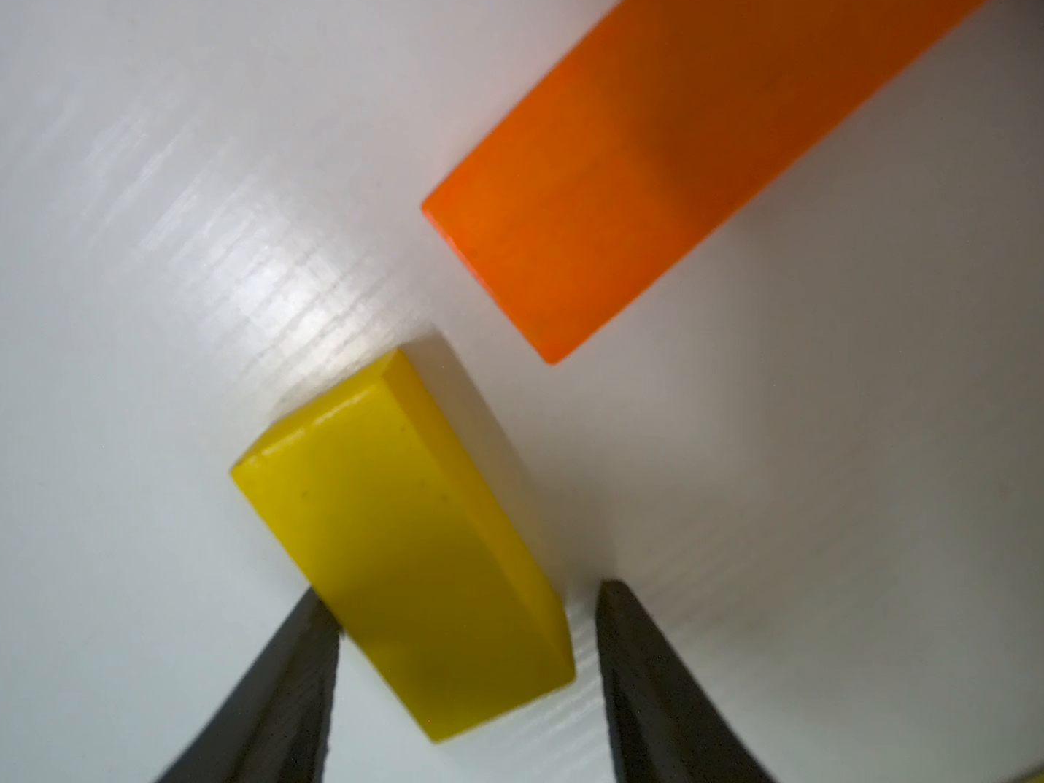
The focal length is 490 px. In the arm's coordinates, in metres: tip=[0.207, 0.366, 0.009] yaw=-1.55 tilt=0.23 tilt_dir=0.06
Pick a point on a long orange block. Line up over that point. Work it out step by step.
Long orange block: at (726, 112)
Going straight down, the gripper lands at: (459, 621)
Gap right in the picture ≈ 0.034 m
Gap up in the picture ≈ 0.083 m
Picture right, in the arm's axes = (cos(yaw), sin(yaw)) = (cos(-1.55), sin(-1.55)) = (0.021, -1.000)
Picture up, in the arm's axes = (-sin(yaw), cos(yaw)) = (1.000, 0.021)
Move = gap right × picture right + gap up × picture up = 0.034 × (0.021, -1.000) + 0.083 × (1.000, 0.021) = (0.084, -0.032) m
Target = tip + move = (0.207, 0.366) + (0.084, -0.032) = (0.291, 0.334) m
Length of the move = √(0.084² + (-0.032)²) = 0.090 m
Lined up before the move (within 0.02 m)? 0.090 ≥ 0.02, so no
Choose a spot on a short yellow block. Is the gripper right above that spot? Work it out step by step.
Short yellow block: at (399, 537)
Going straight down, the gripper lands at: (459, 621)
Gap right in the picture ≈ -0.008 m
Gap up in the picture ≈ 0.027 m
Picture right, in the arm's axes = (cos(yaw), sin(yaw)) = (cos(-1.55), sin(-1.55)) = (0.021, -1.000)
Picture up, in the arm's axes = (-sin(yaw), cos(yaw)) = (1.000, 0.021)
Move = gap right × picture right + gap up × picture up = -0.008 × (0.021, -1.000) + 0.027 × (1.000, 0.021) = (0.027, 0.009) m
Target = tip + move = (0.207, 0.366) + (0.027, 0.009) = (0.234, 0.375) m
Length of the move = √(0.027² + 0.009²) = 0.028 m
Lined up (within 0.02 m)? 0.028 ≥ 0.02, so no
